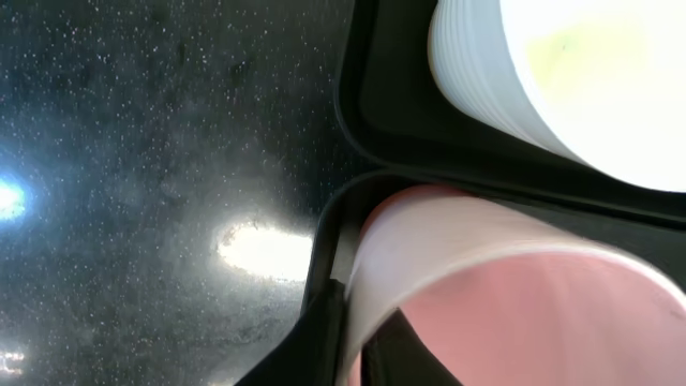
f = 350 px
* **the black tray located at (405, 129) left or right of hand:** right
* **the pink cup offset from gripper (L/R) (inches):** right: 2.7
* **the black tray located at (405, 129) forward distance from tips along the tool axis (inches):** 2.9
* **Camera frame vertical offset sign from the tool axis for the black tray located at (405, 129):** up
